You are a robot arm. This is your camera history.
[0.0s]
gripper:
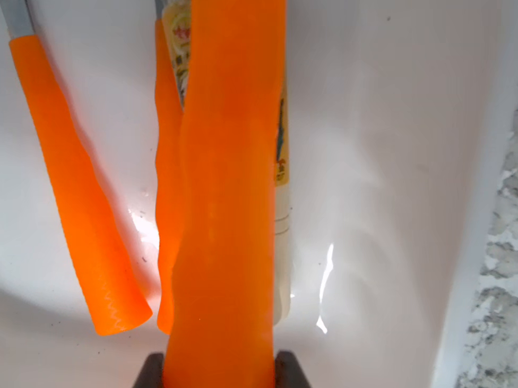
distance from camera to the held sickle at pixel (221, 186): 8.3 centimeters
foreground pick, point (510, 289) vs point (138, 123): point (138, 123)
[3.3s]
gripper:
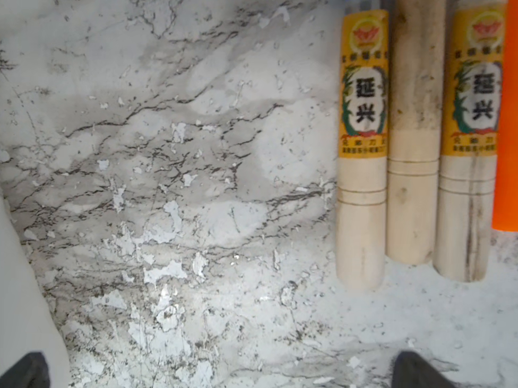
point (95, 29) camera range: 17.8 centimeters
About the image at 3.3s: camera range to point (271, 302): 22.3 centimeters
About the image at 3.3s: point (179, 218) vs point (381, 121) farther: point (179, 218)
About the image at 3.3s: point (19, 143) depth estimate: 19.1 centimeters
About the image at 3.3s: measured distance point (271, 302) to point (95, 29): 17.8 centimeters
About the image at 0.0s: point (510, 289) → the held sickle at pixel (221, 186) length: 18.6 centimeters
